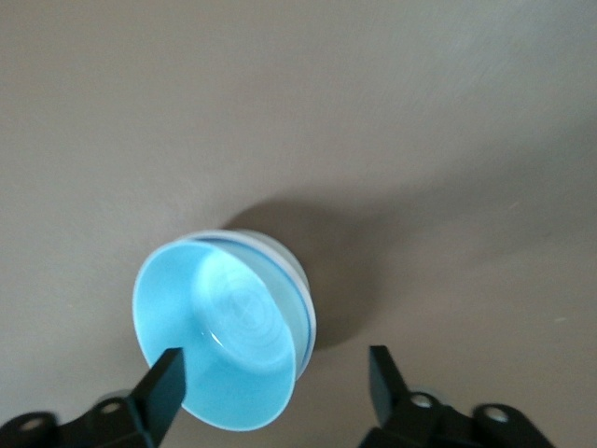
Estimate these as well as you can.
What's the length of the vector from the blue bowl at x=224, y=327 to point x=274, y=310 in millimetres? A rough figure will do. 42
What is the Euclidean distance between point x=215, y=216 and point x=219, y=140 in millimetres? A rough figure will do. 55
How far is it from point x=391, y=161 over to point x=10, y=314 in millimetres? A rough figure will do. 372
